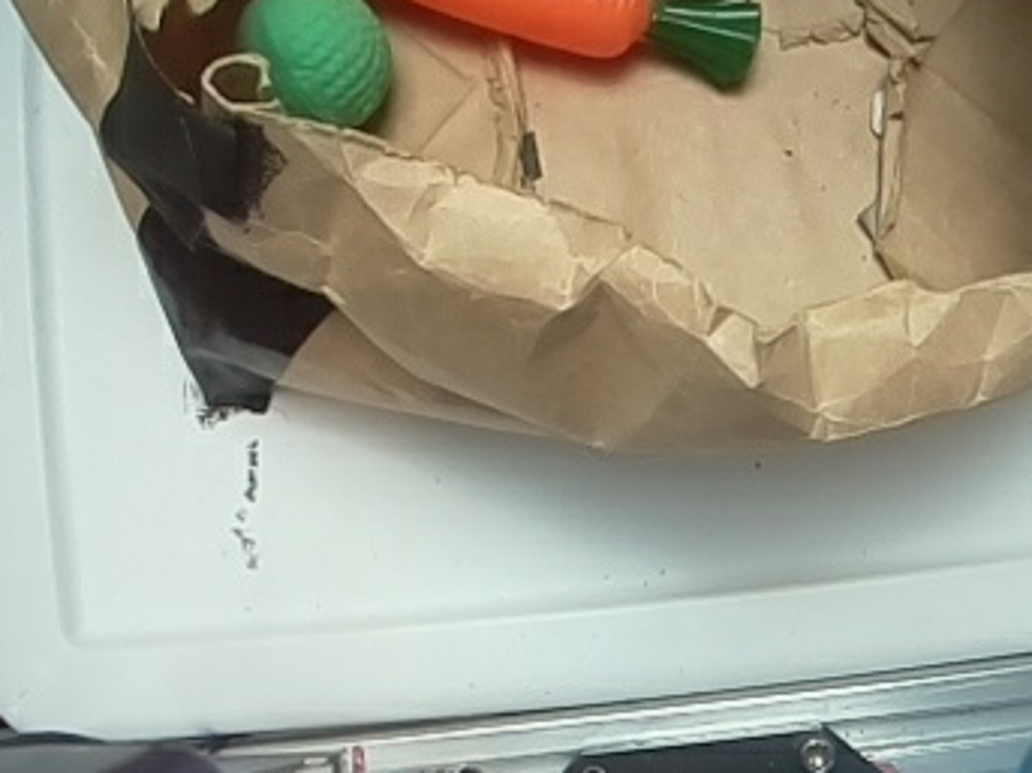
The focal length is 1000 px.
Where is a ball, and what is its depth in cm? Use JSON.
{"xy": [317, 52], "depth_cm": 24.3}
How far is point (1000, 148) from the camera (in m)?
0.278
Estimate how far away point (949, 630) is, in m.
0.271
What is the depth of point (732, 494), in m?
0.275
